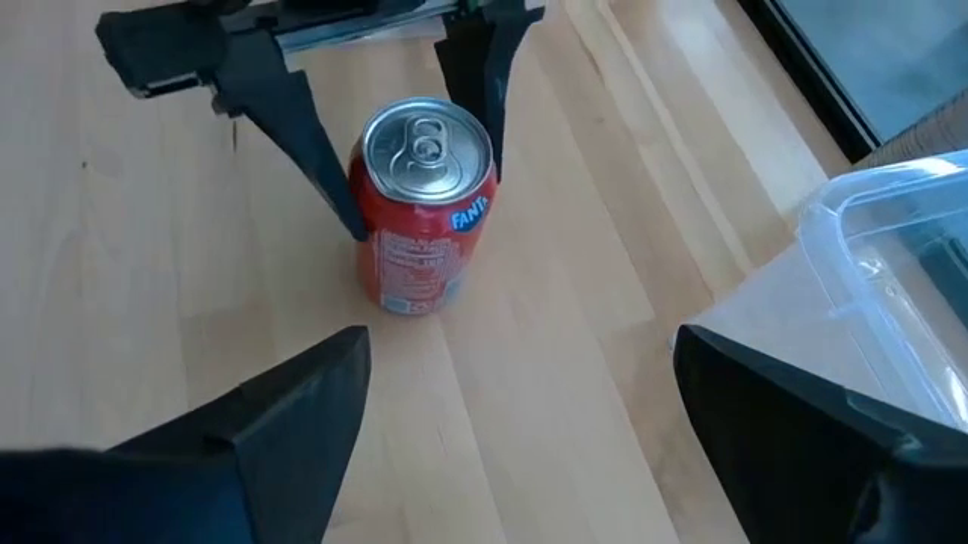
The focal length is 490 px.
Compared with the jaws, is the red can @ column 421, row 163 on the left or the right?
left
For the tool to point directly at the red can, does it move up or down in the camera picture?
up
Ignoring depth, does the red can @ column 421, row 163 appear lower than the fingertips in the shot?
no
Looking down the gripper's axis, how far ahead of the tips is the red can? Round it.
11 cm
